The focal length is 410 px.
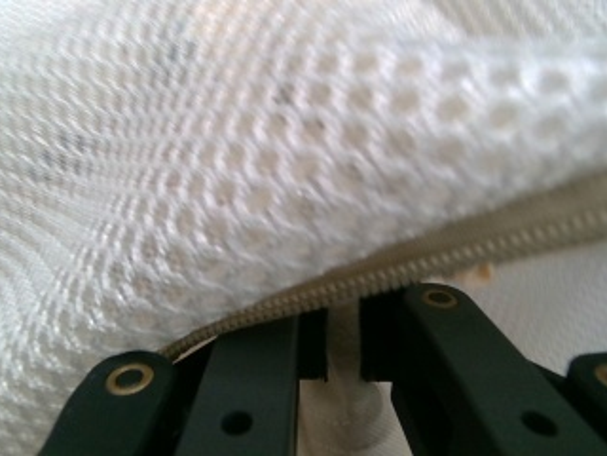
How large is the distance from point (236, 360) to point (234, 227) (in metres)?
0.02

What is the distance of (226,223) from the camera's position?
0.06 meters

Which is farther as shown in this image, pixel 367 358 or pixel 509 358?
pixel 367 358

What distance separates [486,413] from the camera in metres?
0.05

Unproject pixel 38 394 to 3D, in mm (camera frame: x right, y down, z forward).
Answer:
(-47, 30, 71)

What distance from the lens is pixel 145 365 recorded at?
6.1cm

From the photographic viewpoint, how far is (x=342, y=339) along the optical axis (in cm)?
8.7

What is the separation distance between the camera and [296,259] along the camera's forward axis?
6.0 cm

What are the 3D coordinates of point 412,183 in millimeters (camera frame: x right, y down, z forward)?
(15, -6, 56)

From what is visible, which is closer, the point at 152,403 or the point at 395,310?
the point at 152,403

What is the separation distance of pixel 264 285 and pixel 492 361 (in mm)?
35

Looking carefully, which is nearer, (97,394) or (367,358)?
(97,394)

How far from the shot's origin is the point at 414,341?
0.235 ft

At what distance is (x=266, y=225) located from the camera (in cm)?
6.0

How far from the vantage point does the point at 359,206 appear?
0.06 m

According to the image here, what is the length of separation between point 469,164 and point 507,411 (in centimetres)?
3.1

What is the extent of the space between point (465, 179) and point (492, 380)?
0.03 meters

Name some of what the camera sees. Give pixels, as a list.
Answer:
- zip (490, 244)
